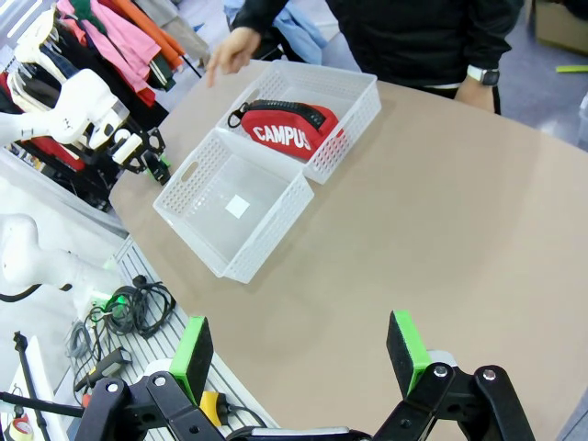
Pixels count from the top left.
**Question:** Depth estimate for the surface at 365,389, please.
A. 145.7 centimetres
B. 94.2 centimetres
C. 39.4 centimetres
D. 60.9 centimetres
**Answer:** C.

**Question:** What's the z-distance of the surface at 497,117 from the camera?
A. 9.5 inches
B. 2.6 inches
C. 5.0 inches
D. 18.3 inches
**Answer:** D.

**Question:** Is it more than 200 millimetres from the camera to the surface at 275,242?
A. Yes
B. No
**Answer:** A.

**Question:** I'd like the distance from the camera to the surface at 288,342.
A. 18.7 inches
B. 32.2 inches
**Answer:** A.

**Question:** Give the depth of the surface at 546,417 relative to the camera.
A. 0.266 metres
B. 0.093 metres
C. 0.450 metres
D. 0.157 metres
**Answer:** A.

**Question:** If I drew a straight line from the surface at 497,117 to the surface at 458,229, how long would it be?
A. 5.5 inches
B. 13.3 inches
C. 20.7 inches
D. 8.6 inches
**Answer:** D.

